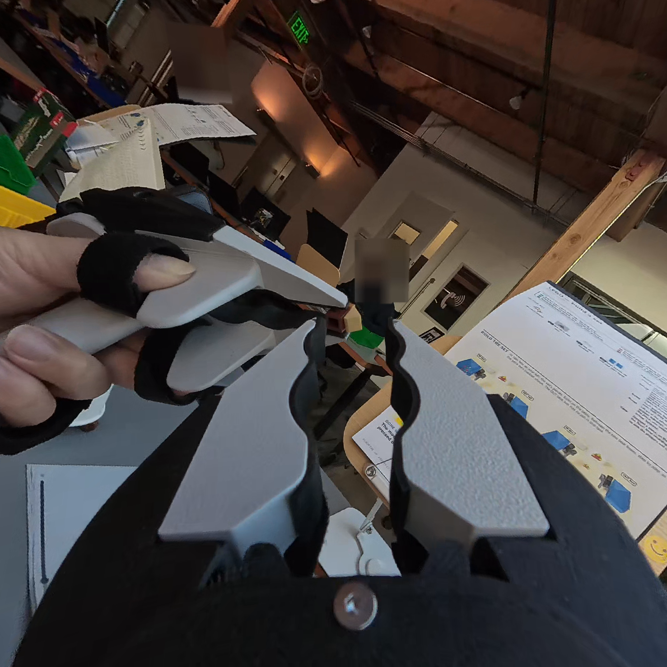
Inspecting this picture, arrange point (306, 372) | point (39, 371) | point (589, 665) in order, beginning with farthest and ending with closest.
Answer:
point (39, 371) > point (306, 372) > point (589, 665)

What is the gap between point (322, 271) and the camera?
226.9 centimetres

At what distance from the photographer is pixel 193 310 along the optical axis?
0.462 ft

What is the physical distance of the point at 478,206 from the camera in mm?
4775

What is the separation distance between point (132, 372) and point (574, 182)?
479.5 cm

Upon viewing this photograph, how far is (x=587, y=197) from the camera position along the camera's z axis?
402.0 cm

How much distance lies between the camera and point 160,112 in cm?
111.1

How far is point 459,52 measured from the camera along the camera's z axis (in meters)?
3.968

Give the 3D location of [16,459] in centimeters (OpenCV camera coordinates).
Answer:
(-27.5, 11.2, 33.6)

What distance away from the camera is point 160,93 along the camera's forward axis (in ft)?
14.637

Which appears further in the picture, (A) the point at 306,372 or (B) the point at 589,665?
(A) the point at 306,372

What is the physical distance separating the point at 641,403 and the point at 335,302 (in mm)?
457

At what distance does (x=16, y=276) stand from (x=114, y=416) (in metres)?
0.355

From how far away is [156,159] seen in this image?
51.9 centimetres

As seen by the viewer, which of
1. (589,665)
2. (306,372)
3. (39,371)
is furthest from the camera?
(39,371)

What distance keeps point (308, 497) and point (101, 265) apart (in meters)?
0.120

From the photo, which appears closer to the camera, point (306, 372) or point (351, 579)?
point (351, 579)

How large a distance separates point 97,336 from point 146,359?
21mm

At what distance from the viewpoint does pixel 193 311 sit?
141 mm

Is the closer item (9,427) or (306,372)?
(306,372)

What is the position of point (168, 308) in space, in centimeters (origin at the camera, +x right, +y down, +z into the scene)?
(-6.1, -0.9, 14.2)

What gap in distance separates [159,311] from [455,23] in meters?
4.275

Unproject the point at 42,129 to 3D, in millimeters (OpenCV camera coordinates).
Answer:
(-681, -476, 948)
